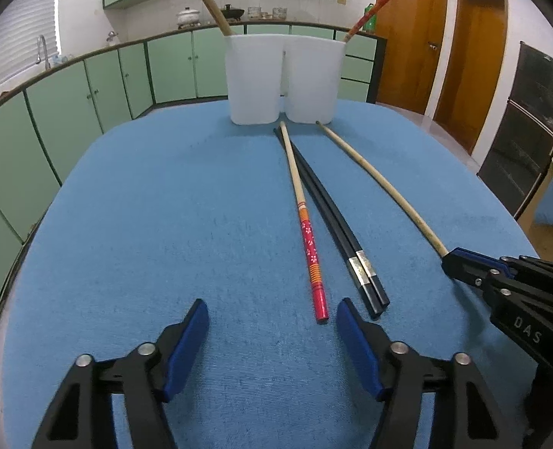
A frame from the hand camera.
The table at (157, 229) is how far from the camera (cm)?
15.7 centimeters

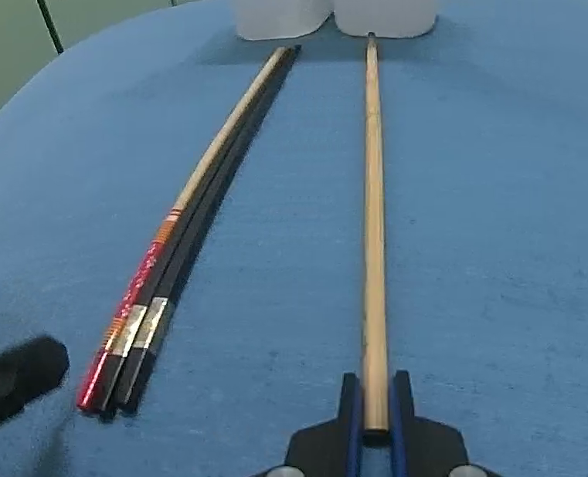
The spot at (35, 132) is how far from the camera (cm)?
30.3 centimeters

